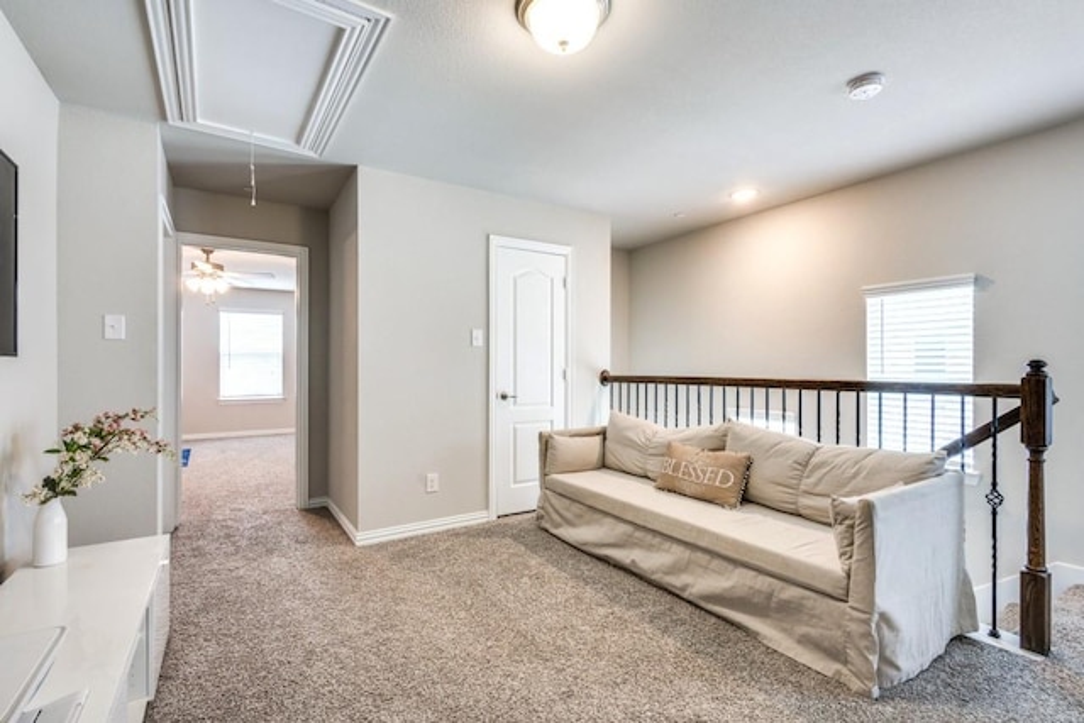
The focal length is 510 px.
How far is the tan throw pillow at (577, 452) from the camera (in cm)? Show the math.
Edge pixels: (545, 454), (603, 454)
Physical size ~ 38.8 cm
Size in pixels = 603 - 545 = 58 px
Depth = focal length * physical size / size in pixels = 510 * 38.8 / 58 = 341.2 cm
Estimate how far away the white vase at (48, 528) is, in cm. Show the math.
Edge pixels: (51, 500), (50, 566)
Physical size ~ 22.8 cm
Size in pixels = sqrt((51 - 50)**2 + (566 - 500)**2) = 66 px
Depth = focal length * physical size / size in pixels = 510 * 22.8 / 66 = 176.2 cm
